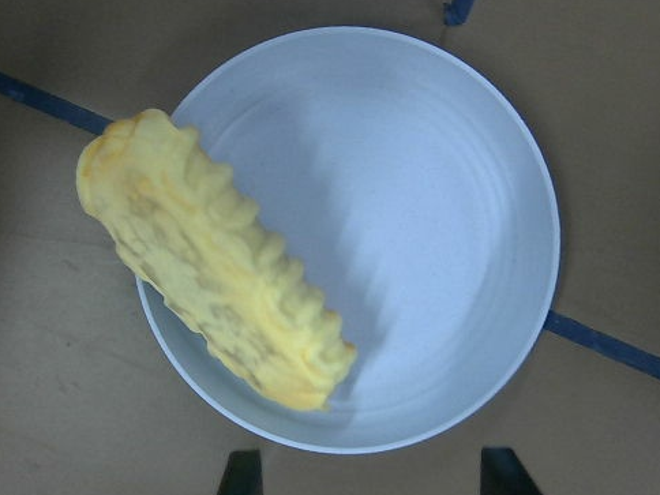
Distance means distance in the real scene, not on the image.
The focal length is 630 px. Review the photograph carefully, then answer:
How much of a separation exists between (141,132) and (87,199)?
4.0cm

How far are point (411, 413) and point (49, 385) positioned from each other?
0.622 ft

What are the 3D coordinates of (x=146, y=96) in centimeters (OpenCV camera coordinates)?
(-9.3, -7.7, 32.3)

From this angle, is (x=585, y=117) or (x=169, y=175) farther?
(x=585, y=117)

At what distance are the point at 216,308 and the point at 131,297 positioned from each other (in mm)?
70

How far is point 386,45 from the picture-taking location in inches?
11.83

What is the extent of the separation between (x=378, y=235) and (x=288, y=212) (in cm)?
4.7

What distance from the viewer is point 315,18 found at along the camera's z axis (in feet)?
1.046

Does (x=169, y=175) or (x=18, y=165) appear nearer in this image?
(x=169, y=175)

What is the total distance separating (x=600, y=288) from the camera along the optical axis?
32.2cm

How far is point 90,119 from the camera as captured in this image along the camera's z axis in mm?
324

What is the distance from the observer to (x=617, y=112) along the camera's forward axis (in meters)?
0.316

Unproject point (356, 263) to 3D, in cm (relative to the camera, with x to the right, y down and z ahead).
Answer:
(1.3, 0.8, 32.3)

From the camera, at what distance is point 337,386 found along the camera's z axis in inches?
12.80

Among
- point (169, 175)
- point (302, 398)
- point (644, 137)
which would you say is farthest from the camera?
point (644, 137)

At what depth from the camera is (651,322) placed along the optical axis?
1.057ft

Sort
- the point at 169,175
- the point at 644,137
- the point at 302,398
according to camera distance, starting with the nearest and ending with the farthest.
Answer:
1. the point at 169,175
2. the point at 302,398
3. the point at 644,137

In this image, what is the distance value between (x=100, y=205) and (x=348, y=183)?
0.119 m

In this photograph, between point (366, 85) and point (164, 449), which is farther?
point (164, 449)

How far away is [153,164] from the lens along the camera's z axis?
267 millimetres

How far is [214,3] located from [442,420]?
235 mm

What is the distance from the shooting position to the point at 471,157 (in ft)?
1.023

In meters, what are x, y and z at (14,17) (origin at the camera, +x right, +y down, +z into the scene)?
(-0.161, -0.118, 0.322)
